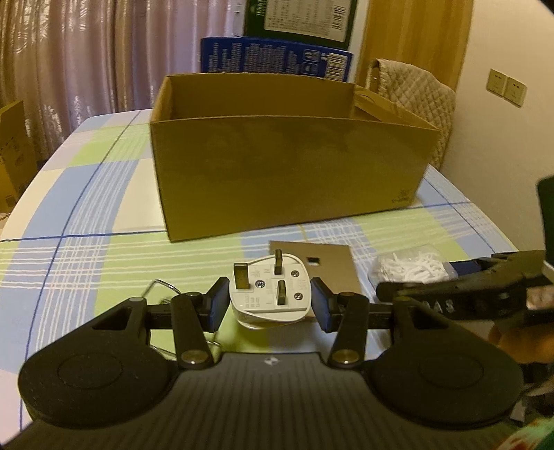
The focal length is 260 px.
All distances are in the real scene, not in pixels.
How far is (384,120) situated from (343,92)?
0.339 ft

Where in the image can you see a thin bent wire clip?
(169, 285)

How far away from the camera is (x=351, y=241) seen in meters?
0.286

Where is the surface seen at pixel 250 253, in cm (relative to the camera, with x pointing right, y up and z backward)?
(-2.0, -3.3, -25.8)

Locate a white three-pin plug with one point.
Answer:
[269,294]

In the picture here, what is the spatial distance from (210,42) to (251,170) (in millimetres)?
292

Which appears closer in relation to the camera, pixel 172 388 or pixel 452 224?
pixel 172 388

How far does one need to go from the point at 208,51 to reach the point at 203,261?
0.345 metres

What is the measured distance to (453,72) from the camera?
27.16 inches

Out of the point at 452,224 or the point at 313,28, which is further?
the point at 313,28

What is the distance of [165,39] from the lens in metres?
1.019

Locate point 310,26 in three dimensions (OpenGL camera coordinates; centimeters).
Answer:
(7.1, 34.3, -35.9)

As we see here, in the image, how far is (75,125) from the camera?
1.145m

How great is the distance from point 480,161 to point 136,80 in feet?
5.401

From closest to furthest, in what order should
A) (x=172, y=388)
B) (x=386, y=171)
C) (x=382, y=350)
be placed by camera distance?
(x=172, y=388) < (x=382, y=350) < (x=386, y=171)

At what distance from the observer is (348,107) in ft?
1.444

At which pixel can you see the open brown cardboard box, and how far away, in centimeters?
(287, 173), 24.1 centimeters

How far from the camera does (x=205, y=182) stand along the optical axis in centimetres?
22.1

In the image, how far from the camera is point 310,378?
0.172ft

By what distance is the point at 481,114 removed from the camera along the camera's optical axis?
0.664 metres
